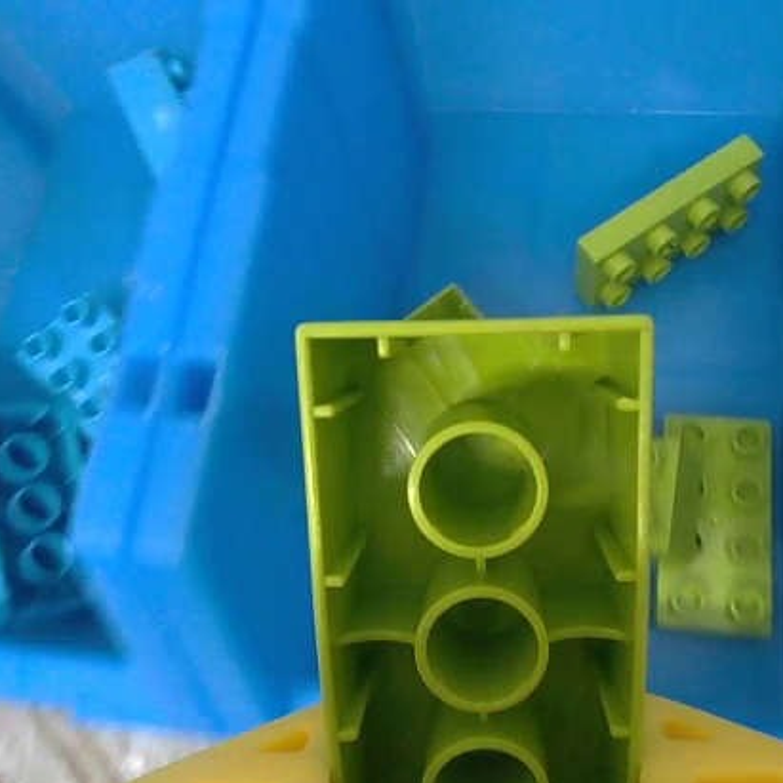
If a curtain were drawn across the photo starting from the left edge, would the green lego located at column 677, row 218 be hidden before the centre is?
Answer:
No
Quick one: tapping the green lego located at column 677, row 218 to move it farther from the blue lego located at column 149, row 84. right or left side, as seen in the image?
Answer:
Left
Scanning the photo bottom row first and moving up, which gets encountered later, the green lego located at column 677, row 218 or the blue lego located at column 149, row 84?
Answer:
The blue lego
